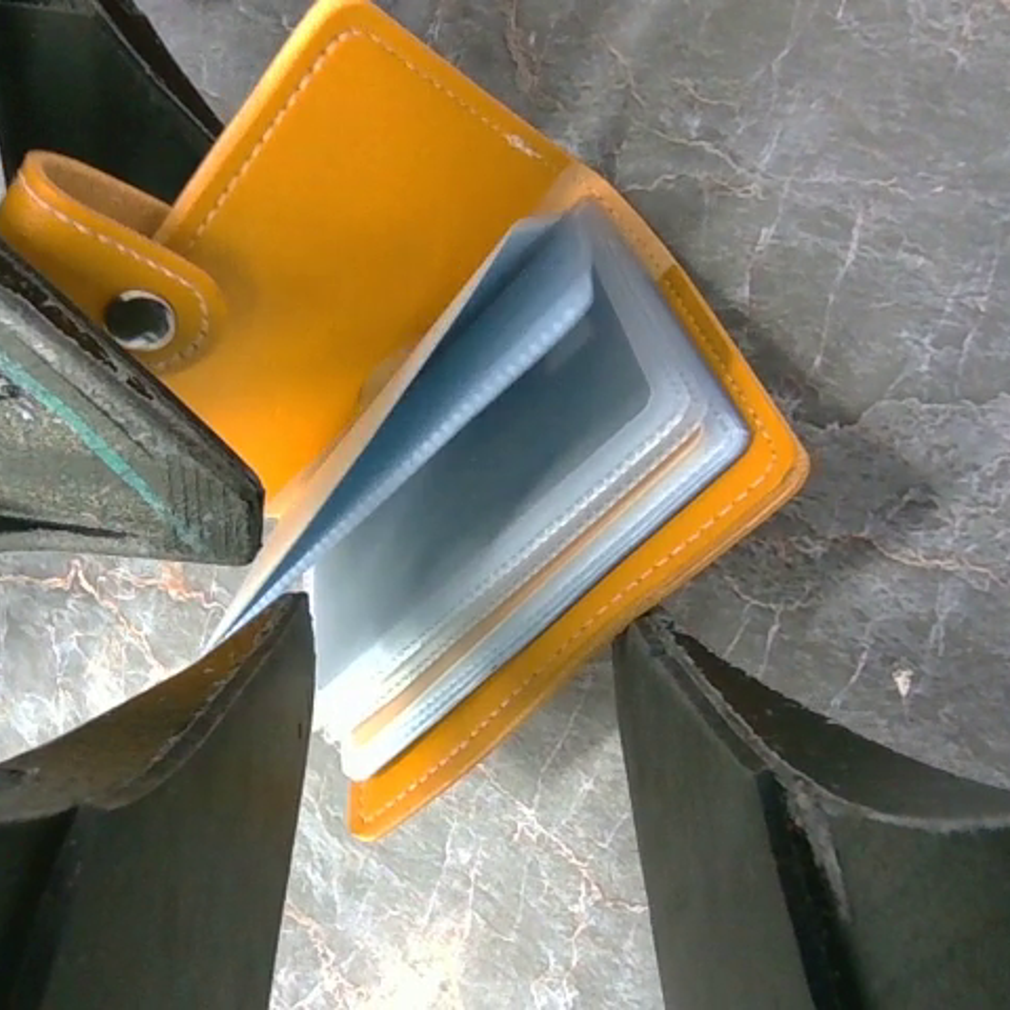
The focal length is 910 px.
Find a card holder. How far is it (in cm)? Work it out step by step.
Location: (356, 230)
Endpoints: (254, 92), (586, 656)
Size in the image = sqrt((586 - 254)^2 + (656 - 92)^2) = 654 px
Physical size ≈ 9.2 cm
Depth = focal length * physical size / size in the image = 910 * 9.2 / 654 = 12.8 cm
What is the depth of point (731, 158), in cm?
16.2
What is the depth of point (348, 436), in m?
0.144
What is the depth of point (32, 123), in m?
0.167
